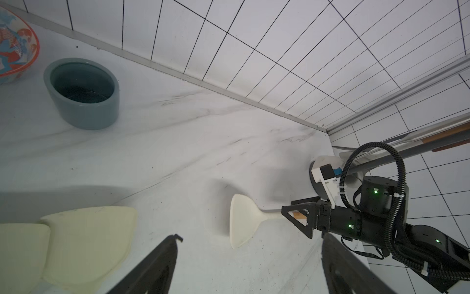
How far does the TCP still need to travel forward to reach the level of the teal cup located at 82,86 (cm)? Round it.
22 cm
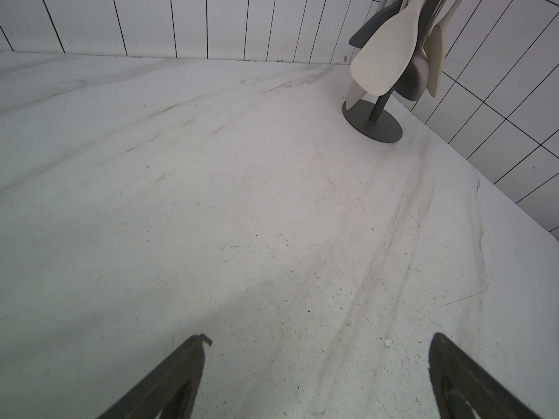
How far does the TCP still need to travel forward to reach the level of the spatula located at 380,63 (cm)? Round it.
38 cm
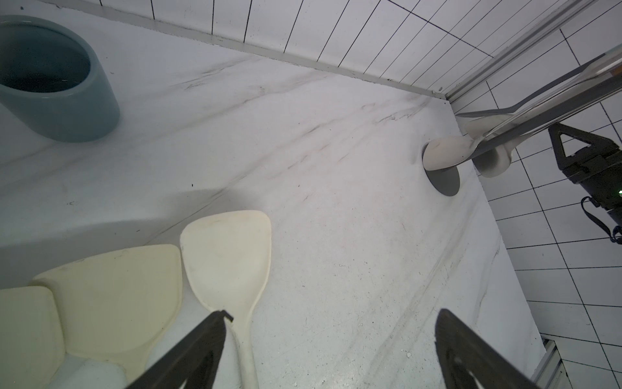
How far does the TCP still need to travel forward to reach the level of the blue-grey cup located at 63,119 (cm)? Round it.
13 cm
